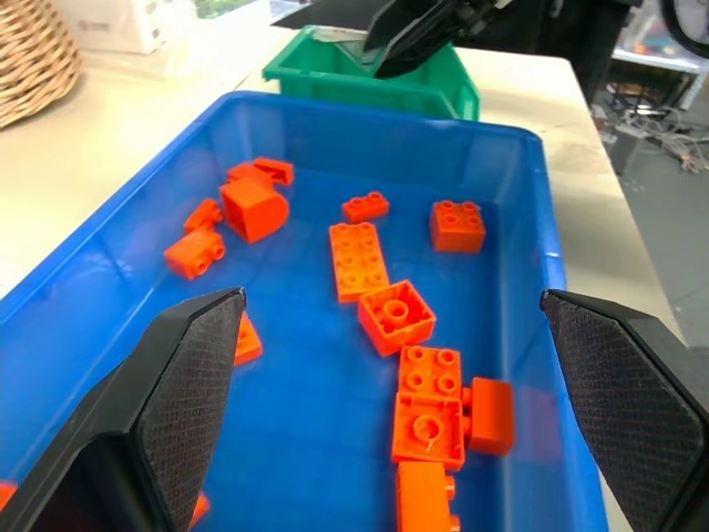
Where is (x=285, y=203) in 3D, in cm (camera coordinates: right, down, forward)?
(-4.5, -4.3, 28.5)

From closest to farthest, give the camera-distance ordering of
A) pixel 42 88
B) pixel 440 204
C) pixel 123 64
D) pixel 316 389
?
pixel 316 389 → pixel 440 204 → pixel 42 88 → pixel 123 64

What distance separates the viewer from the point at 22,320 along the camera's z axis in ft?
0.576

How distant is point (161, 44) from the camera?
21.17 inches

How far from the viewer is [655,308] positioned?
0.273 meters

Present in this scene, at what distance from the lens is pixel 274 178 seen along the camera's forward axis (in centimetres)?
33.1

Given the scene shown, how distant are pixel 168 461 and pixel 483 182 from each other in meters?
0.302

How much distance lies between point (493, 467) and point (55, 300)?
206 mm

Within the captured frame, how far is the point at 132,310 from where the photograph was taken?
9.46 inches

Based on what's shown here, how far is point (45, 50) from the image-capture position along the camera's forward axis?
397 mm

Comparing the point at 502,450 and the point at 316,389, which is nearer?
the point at 502,450

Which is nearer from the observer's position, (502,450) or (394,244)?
(502,450)

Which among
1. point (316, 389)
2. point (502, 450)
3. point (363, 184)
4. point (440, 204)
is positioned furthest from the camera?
point (363, 184)

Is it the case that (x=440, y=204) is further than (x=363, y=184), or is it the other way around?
(x=363, y=184)

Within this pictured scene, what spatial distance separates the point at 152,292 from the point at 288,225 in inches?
3.83

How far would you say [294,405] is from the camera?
211 millimetres

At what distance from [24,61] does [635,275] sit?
0.521 m

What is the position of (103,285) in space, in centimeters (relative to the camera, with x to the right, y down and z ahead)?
(-12.6, 0.8, 21.8)

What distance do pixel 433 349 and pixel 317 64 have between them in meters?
0.303

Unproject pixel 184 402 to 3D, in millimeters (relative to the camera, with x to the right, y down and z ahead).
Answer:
(-27, 21, 68)

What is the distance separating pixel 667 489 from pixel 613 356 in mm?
21

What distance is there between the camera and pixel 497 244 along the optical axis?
29.2 centimetres

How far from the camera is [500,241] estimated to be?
0.963 ft
